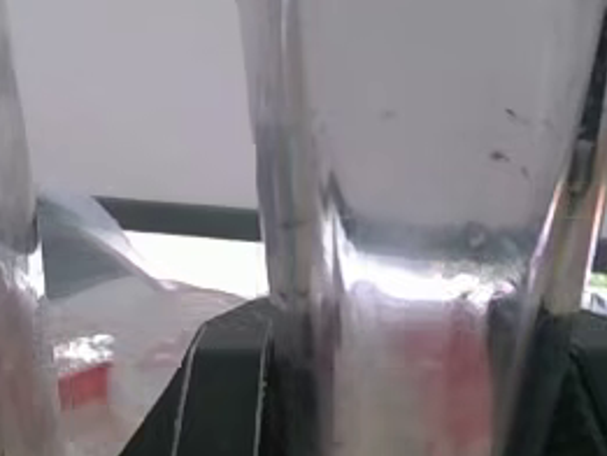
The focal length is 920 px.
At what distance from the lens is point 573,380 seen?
0.074 metres

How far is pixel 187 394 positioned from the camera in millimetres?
71

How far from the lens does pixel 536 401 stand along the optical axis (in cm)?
7.5

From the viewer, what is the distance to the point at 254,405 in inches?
2.78

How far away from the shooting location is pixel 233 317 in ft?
0.257

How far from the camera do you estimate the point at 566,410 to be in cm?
7.5
